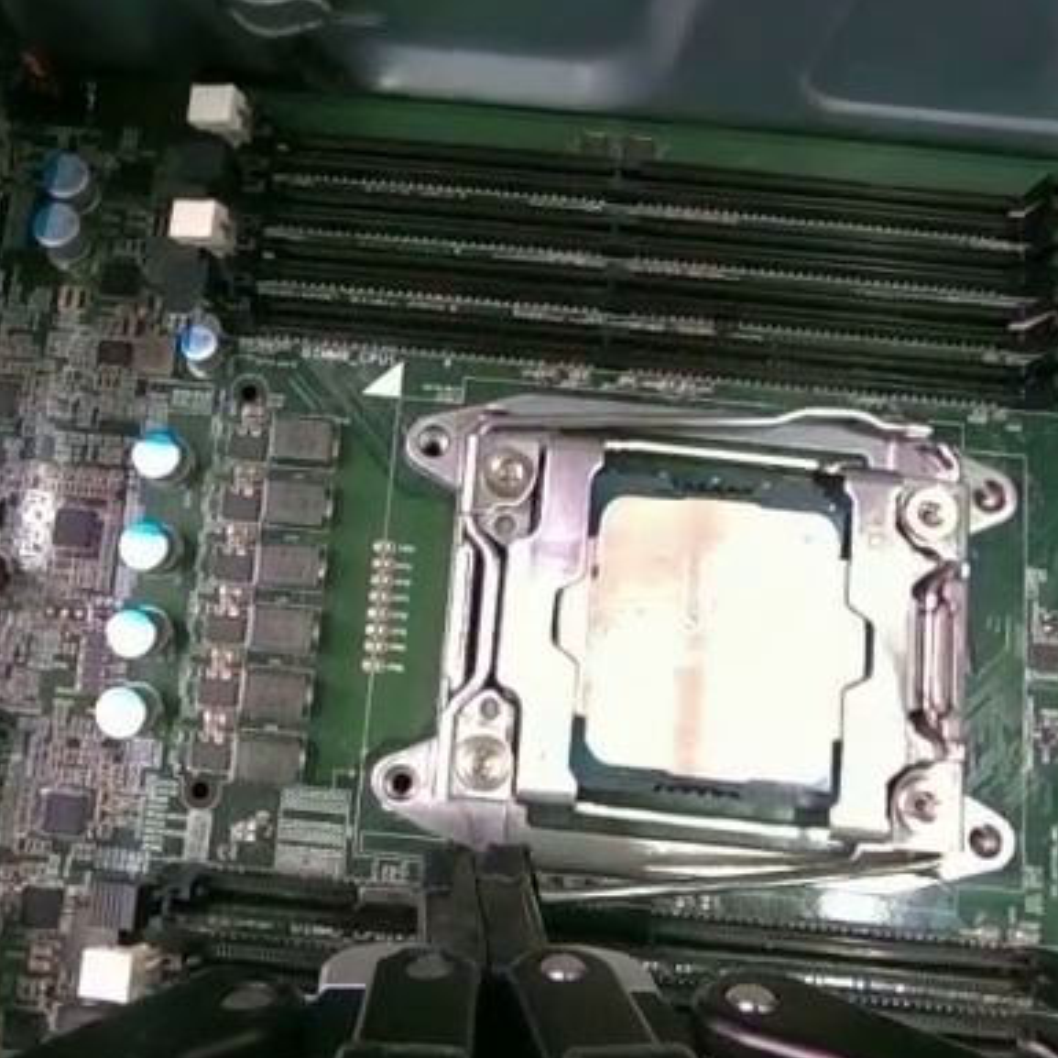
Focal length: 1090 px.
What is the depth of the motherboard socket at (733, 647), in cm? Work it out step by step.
Actual size ≈ 8.4 cm
Opposite edges: (446, 647), (968, 647)
Size in pixels = 968 - 446 = 522 px
Depth = focal length · actual size / size in pixels = 1090 · 8.4 / 522 = 17.5 cm
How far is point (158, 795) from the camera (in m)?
0.175
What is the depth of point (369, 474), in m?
0.185
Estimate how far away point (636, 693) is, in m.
0.171
